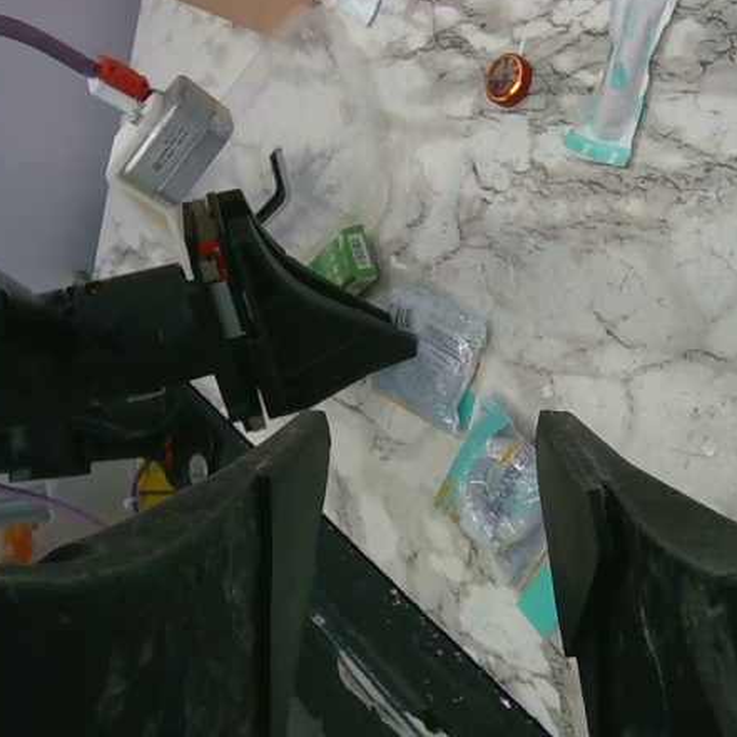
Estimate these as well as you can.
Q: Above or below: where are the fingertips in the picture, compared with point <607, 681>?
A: The fingertips appear above point <607, 681> in the picture.
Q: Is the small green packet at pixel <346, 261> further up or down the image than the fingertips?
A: The small green packet at pixel <346, 261> is further up in the image.
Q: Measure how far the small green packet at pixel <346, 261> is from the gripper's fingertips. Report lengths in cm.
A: Around 26.1 cm to the small green packet at pixel <346, 261>.
